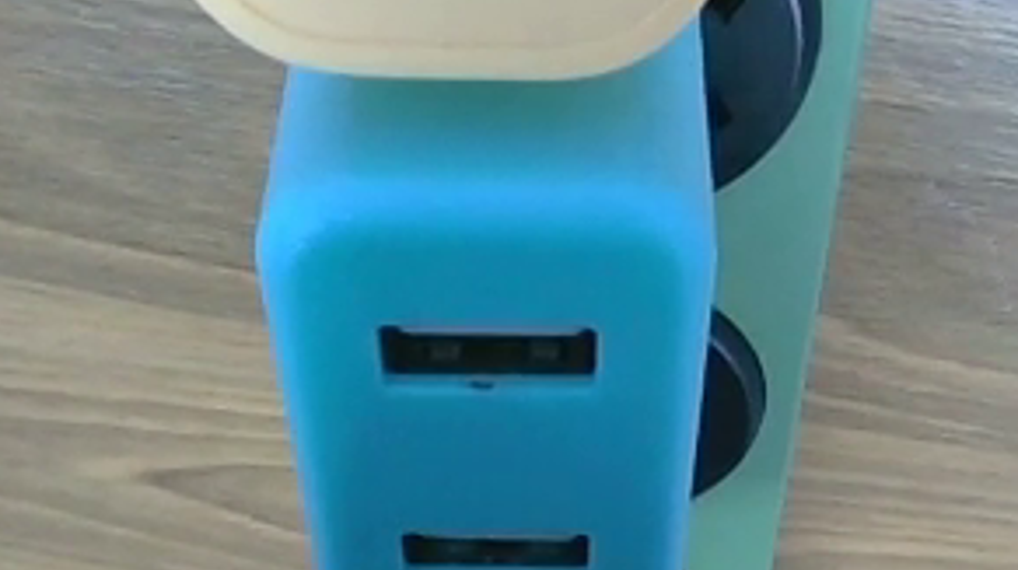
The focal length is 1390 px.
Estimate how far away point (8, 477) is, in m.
0.213
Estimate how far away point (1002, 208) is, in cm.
16.7
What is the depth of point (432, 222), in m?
0.073
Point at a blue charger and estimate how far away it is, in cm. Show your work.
Position in the image: (488, 253)
Edge pixels: (279, 367), (704, 329)
Apparent span = sqrt((704 - 279)^2 + (367 - 329)^2) = 427 px
Actual span: about 2.5 cm
Depth = focal length * actual span / apparent span = 1390 * 2.5 / 427 = 8.1 cm
